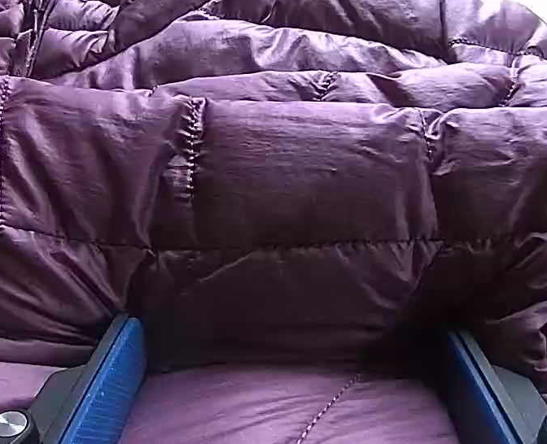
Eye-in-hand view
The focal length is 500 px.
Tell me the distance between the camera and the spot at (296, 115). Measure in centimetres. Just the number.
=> 10
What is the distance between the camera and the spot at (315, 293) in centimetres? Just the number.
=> 10
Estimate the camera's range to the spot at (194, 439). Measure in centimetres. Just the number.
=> 9
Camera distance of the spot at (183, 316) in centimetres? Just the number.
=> 11
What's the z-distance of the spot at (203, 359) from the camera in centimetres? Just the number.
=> 11
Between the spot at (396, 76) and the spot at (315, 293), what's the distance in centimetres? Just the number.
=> 6
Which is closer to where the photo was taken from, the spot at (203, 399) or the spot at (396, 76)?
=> spot at (203, 399)
